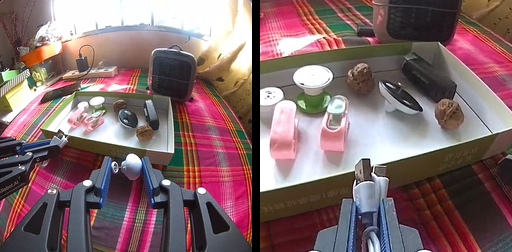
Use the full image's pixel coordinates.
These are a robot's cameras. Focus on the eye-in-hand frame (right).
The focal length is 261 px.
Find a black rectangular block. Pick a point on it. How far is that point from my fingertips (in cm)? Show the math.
Where the fingertips would meet: at (365, 208), depth ≈ 13.1 cm
Black rectangular block: at (428, 79), depth ≈ 24.8 cm
Forward = object depth − fingertip depth = 24.8 − 13.1 = 11.7 cm
Right of the fingertips ≈ 6.2 cm
Down from the fingertips ≈ -9.5 cm
Straight-line distance = √(forward² + right² + down²) = √(11.7² + 6.2² + (-9.5)²) = 16.3 cm
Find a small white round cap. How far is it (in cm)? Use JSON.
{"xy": [268, 101], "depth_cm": 20.9}
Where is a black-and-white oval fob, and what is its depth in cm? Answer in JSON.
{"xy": [400, 102], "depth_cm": 22.0}
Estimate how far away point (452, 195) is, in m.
0.188
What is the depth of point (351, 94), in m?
0.253
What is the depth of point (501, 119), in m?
0.220
